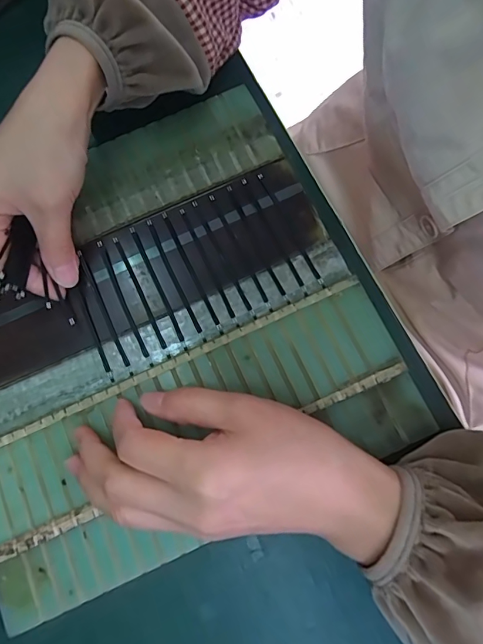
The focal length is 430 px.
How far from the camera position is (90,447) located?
23.9 cm

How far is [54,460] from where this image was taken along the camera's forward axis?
0.846 feet

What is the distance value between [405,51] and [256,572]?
0.293m

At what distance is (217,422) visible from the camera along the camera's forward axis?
0.227 metres

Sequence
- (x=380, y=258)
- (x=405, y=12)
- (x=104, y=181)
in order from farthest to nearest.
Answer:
(x=380, y=258)
(x=104, y=181)
(x=405, y=12)

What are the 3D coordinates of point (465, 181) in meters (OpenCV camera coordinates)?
(0.113, -0.075, 0.229)

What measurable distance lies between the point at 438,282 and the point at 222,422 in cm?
21.6

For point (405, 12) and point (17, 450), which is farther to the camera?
point (17, 450)

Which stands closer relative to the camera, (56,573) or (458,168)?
(458,168)

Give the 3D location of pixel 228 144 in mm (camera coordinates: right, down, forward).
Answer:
(-10, -128, 292)

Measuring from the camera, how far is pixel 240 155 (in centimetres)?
29.2

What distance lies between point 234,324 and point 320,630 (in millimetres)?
171

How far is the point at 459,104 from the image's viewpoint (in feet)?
0.687

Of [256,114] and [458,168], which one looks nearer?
[458,168]

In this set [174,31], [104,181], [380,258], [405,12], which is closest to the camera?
[405,12]

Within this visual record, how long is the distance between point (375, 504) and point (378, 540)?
1.6cm

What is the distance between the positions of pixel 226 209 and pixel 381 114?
0.403ft

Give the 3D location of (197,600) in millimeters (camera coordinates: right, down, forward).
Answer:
(-28, 151, 265)

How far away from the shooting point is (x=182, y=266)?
282 millimetres

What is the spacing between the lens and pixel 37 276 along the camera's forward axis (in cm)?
24.7

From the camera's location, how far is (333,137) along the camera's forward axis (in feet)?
1.433

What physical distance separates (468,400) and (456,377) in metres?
0.025

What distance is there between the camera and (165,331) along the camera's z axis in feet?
0.904
